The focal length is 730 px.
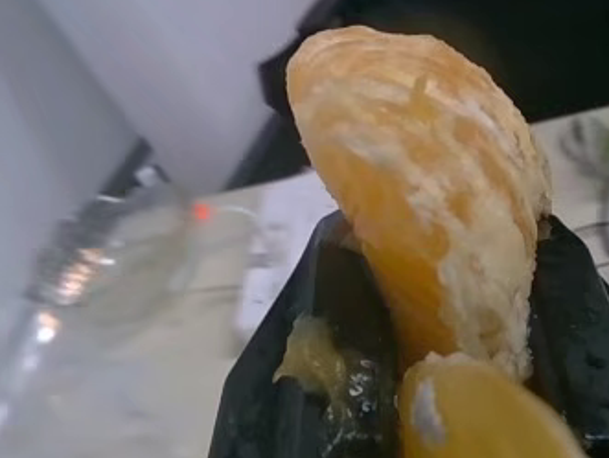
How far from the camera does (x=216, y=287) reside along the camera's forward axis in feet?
2.025

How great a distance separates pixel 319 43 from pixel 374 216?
1.01 inches

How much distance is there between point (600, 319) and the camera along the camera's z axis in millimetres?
64

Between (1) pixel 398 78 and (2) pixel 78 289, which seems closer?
(1) pixel 398 78

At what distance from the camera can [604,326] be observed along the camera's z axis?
6.4 centimetres

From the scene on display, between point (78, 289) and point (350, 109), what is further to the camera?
point (78, 289)

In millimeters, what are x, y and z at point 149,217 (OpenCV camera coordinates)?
(-143, -11, 683)

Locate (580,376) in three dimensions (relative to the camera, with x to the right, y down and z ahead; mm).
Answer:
(23, 13, 61)

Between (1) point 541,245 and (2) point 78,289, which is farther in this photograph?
(2) point 78,289

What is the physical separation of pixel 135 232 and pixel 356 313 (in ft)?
2.052

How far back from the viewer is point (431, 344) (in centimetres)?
6.6

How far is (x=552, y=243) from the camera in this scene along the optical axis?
0.071 m

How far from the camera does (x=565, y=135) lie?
0.578m

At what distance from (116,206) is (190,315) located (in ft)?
0.507

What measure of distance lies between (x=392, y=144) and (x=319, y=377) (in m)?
0.022

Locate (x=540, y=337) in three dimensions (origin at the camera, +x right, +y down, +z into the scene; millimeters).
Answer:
(21, 10, 64)

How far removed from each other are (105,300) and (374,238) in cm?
57.4

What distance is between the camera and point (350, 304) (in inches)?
2.64

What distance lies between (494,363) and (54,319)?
59.3 centimetres

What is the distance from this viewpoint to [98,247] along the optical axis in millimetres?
666

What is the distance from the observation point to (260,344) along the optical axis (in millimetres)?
67
